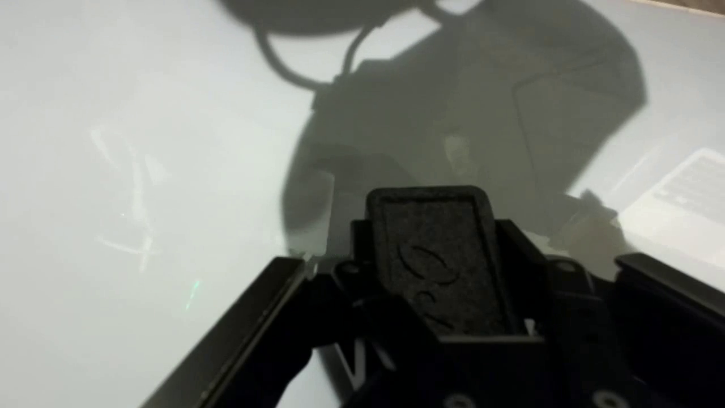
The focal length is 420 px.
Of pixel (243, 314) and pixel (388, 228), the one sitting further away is pixel (388, 228).
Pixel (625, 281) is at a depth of 118 millimetres.
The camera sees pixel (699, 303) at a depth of 106 millimetres.
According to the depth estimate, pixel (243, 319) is 99 millimetres from the camera.
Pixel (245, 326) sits 97 millimetres from the camera.
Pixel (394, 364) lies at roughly 80 millimetres from the camera.
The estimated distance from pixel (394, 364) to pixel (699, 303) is 84 millimetres.
